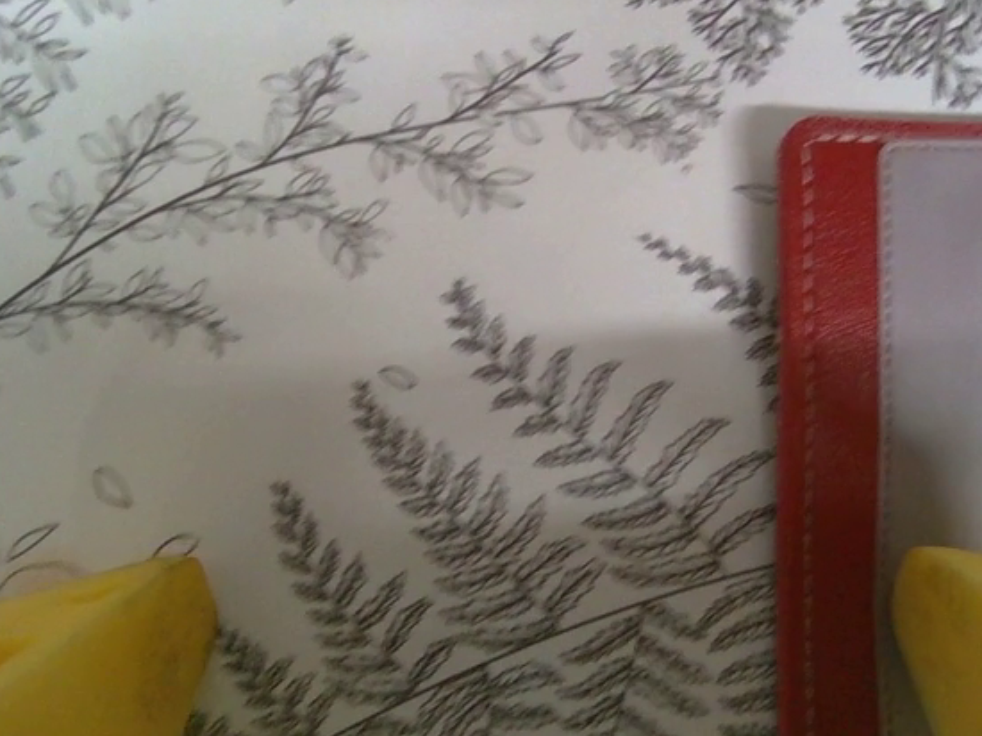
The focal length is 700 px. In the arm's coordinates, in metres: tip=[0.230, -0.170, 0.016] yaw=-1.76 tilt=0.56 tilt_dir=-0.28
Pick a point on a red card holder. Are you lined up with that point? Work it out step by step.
Red card holder: pixel (832, 240)
Spot straight below the gripper: (551, 576)
Offset right in the picture ≈ 0.039 m
Offset up in the picture ≈ 0.046 m
Picture right, in the arm's axes = (cos(yaw), sin(yaw)) = (cos(-1.76), sin(-1.76)) = (-0.188, -0.982)
Picture up, in the arm's axes = (-sin(yaw), cos(yaw)) = (0.982, -0.188)
Move = offset right · picture right + offset up · picture up = 0.039 · (-0.188, -0.982) + 0.046 · (0.982, -0.188) = (0.038, -0.047) m
New position = tip + move = (0.230, -0.170) + (0.038, -0.047) = (0.268, -0.217) m
Length of the move = √(0.038² + (-0.047)²) = 0.060 m
Lined up (within 0.02 m)? 0.060 ≥ 0.02, so no
